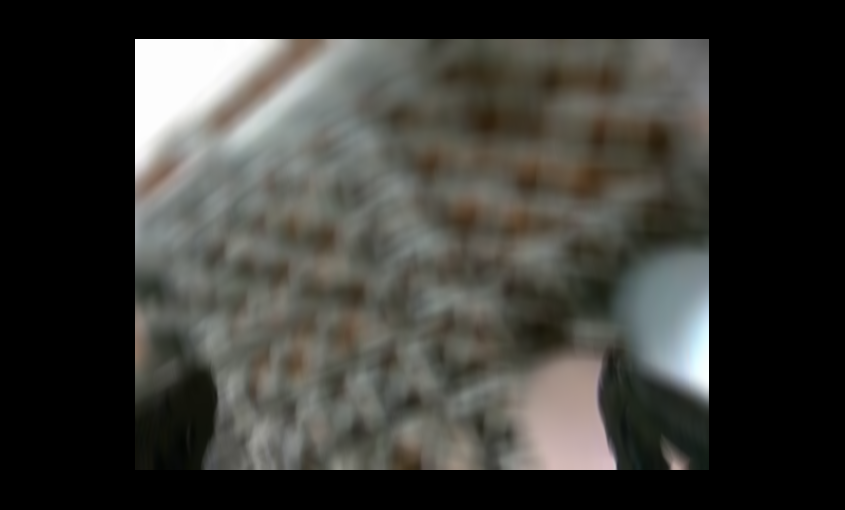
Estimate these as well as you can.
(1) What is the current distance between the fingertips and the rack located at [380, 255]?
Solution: 8.9 in
